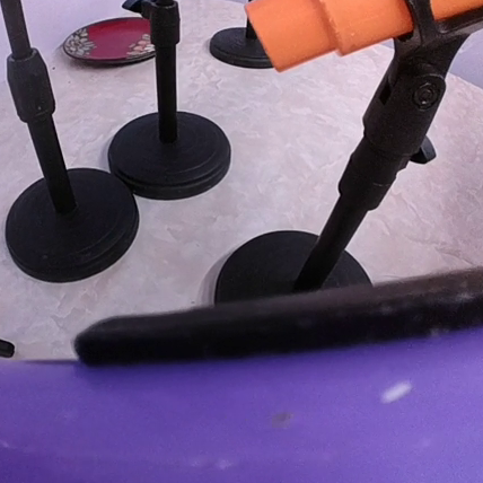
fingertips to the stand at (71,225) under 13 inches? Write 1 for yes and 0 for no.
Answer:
1
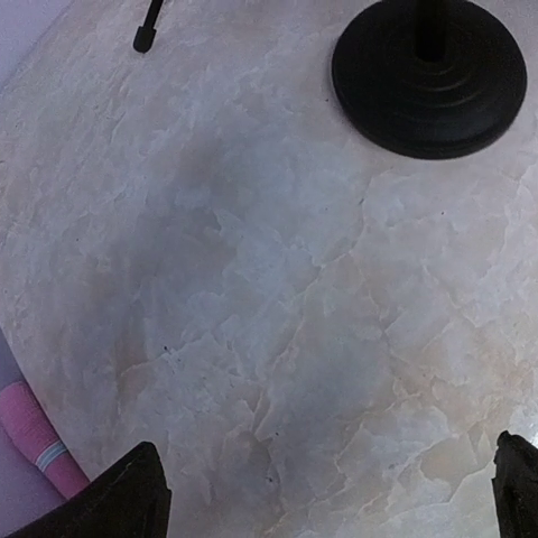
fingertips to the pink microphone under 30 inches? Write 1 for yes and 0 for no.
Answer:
1
